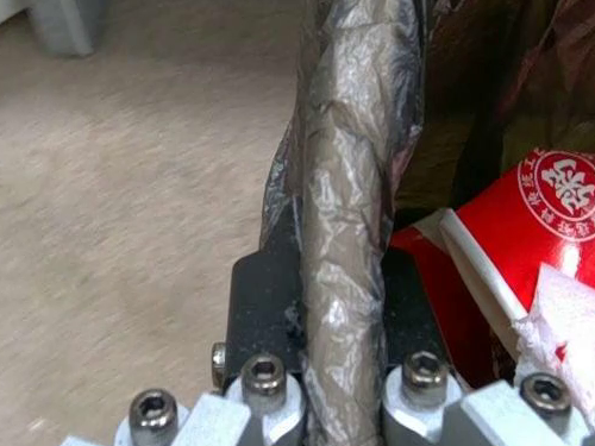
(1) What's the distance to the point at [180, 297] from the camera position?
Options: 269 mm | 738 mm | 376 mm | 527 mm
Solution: 527 mm
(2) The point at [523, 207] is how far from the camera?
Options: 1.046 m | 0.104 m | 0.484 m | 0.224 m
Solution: 0.224 m
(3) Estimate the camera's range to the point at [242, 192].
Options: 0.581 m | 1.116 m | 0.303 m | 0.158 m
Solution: 0.581 m
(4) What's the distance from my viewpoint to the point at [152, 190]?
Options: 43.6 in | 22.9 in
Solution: 22.9 in
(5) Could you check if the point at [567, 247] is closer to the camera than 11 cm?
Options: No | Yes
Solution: No
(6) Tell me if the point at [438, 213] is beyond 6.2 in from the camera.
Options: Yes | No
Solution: Yes
